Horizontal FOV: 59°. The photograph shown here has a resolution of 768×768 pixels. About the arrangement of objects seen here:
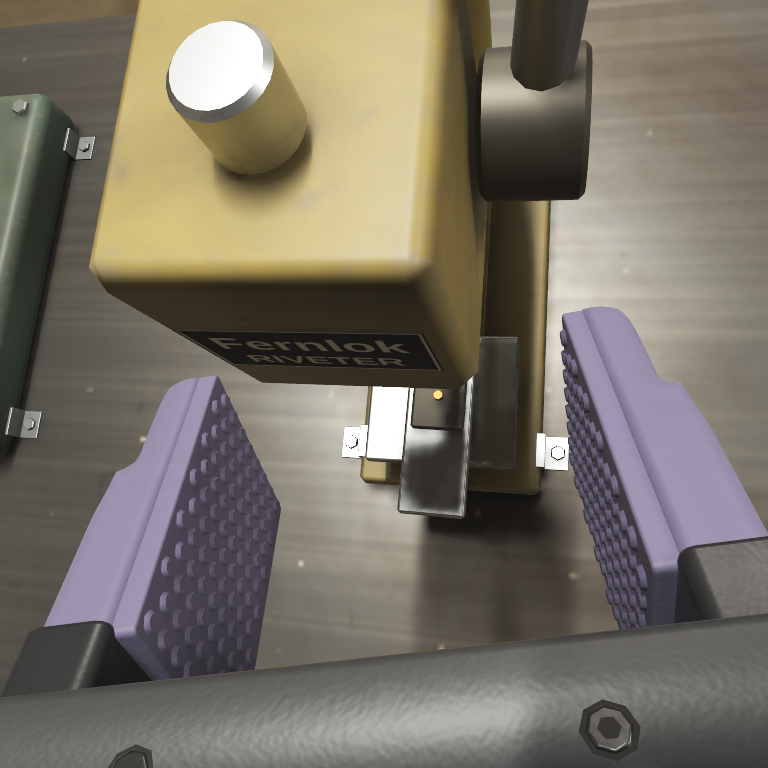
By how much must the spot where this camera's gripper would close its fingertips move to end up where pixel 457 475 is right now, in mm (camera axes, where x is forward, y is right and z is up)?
(263, 39, -46)

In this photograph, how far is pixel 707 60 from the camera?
48.6 centimetres

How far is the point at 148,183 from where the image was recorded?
0.487ft

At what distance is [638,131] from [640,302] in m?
0.129

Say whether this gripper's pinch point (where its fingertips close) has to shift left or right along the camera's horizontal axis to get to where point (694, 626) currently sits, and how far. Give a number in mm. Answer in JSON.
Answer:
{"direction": "right", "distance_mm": 24}

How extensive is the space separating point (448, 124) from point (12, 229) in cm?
50.0

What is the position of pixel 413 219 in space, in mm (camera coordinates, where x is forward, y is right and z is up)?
(134, 6, 32)

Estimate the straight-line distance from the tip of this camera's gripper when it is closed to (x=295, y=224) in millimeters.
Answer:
46

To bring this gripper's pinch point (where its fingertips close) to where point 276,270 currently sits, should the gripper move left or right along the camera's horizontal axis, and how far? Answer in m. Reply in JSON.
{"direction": "left", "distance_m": 0.026}

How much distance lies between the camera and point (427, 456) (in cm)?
40.1

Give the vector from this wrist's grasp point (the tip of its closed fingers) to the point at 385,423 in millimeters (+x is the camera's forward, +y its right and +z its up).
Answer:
(284, -3, -17)

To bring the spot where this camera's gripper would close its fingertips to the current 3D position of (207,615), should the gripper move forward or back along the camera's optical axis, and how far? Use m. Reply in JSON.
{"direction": "back", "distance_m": 0.029}

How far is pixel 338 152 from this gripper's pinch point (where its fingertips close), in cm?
5.7

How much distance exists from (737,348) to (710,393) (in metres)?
0.034

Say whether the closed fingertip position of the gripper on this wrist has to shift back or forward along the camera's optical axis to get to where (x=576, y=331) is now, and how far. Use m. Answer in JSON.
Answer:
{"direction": "back", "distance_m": 0.021}

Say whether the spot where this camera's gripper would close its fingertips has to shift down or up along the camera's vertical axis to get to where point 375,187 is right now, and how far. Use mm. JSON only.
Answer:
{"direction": "up", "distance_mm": 46}

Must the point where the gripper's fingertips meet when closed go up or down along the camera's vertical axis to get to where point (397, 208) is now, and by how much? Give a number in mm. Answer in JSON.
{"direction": "up", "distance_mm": 42}

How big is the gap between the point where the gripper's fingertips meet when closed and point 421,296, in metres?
0.028

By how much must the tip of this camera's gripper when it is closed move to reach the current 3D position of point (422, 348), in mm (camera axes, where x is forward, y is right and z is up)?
(42, 6, 16)

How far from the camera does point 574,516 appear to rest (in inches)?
17.16
